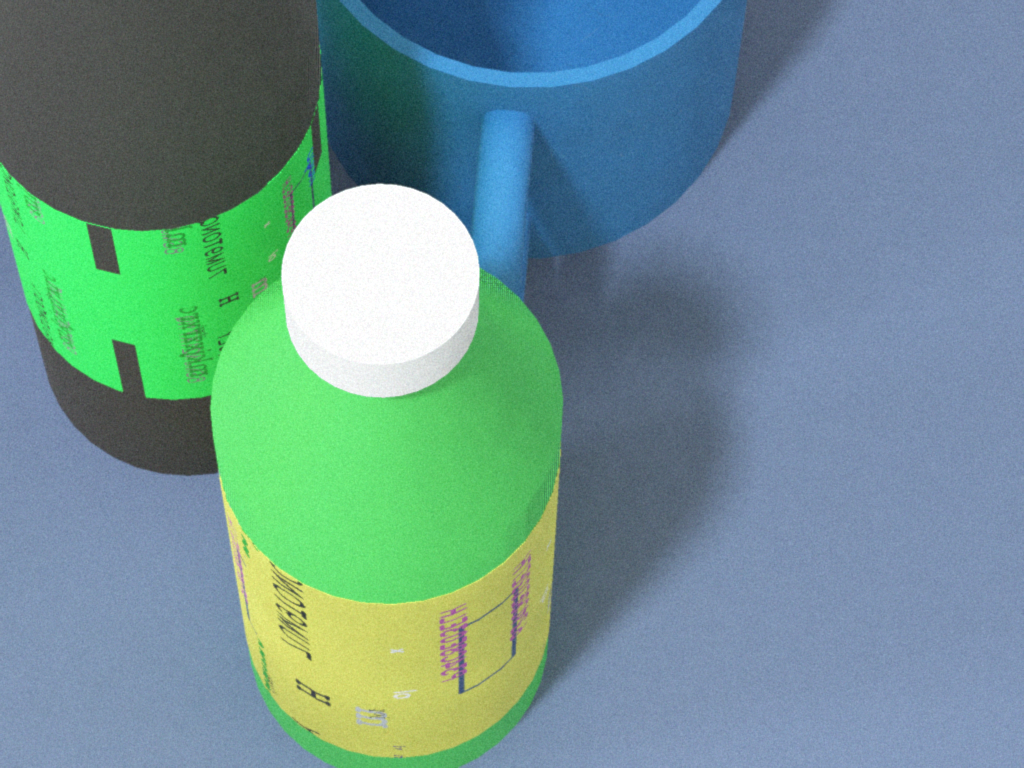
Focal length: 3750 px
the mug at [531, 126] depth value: 27.5 in
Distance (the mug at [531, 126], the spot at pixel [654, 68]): 1.0 in
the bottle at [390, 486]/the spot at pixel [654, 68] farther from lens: the spot at pixel [654, 68]
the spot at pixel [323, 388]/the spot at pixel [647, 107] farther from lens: the spot at pixel [647, 107]
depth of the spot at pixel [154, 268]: 25.5 in
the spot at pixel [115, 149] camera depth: 24.0 in
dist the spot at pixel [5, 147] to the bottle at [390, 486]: 3.6 in
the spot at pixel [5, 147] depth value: 24.7 in
